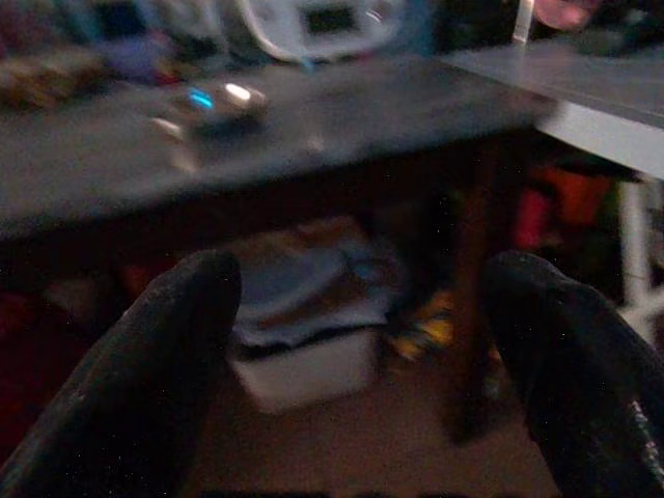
| sensor-to-point at (255, 19) distance | 67.7 centimeters. |
| sensor-to-point at (586, 226) distance | 91.6 centimeters. |
| sensor-to-point at (509, 310) distance | 8.9 centimeters. |
